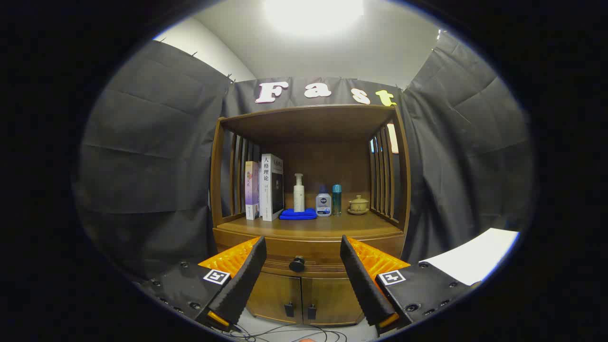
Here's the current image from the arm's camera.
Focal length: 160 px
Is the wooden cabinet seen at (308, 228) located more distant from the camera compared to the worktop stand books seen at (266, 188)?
No
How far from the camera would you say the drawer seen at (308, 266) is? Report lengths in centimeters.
About 33 centimeters.
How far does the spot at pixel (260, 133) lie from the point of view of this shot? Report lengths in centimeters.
The camera is 57 centimeters from the spot at pixel (260, 133).
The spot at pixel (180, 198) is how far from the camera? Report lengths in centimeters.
69 centimeters, roughly.
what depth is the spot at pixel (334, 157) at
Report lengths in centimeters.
The spot at pixel (334, 157) sits about 72 centimeters away.
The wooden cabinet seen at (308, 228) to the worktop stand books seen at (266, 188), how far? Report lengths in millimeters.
Roughly 214 millimeters in a straight line.
